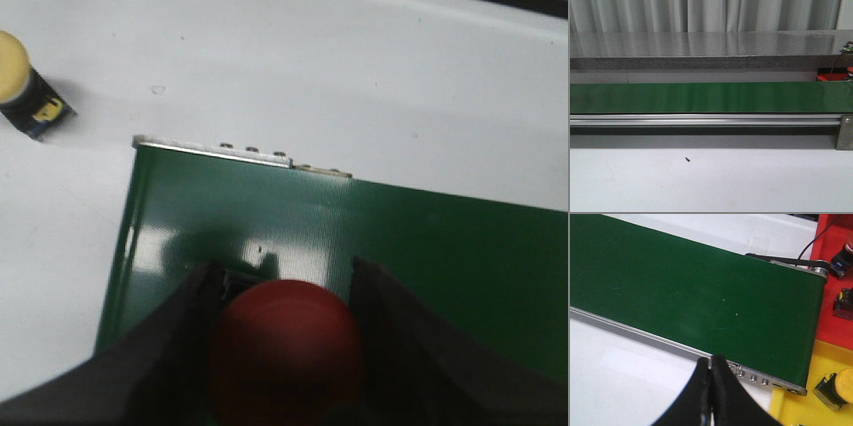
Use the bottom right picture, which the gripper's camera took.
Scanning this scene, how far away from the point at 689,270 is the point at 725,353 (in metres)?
0.123

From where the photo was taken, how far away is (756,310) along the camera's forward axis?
320 mm

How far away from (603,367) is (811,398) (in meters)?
0.287

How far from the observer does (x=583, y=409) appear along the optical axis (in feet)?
1.128

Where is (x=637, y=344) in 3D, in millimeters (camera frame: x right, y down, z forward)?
(-109, 36, 376)

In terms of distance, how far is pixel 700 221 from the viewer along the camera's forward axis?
0.460m

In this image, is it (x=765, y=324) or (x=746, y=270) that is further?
(x=746, y=270)

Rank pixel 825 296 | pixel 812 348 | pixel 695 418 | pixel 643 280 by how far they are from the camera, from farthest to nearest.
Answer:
pixel 825 296 > pixel 643 280 > pixel 812 348 > pixel 695 418

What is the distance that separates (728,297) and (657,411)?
17.7 cm

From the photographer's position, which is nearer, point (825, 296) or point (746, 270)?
point (746, 270)

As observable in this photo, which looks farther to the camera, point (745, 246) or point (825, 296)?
point (745, 246)

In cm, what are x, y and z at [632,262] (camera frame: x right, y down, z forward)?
(-10.8, -7.8, 34.5)

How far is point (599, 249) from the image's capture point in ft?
1.160

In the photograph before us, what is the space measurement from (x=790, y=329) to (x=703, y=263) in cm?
14.3

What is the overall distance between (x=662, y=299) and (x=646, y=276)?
1.63 inches

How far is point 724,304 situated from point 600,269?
17.5cm

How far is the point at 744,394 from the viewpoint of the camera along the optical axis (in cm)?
8.2

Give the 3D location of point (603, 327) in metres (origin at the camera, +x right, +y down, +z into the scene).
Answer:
(-0.163, 0.011, 0.386)

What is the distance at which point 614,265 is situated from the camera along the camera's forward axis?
343 mm

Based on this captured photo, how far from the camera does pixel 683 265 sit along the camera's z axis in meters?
0.344

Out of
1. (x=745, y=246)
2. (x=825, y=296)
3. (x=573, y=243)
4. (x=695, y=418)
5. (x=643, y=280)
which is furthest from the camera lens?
(x=745, y=246)

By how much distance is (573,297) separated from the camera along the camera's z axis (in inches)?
12.83

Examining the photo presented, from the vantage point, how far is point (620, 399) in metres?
0.348
